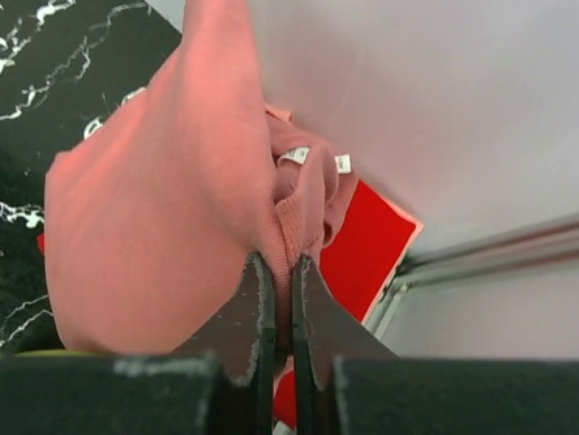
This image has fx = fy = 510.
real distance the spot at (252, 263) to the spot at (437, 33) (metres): 0.265
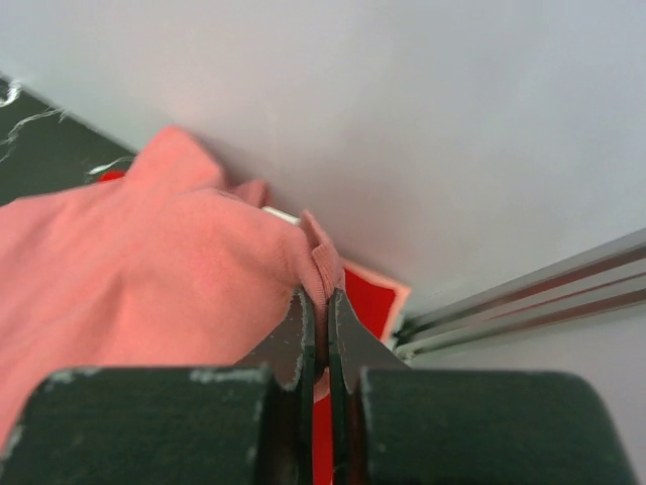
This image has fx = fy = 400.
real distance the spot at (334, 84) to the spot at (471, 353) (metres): 0.236
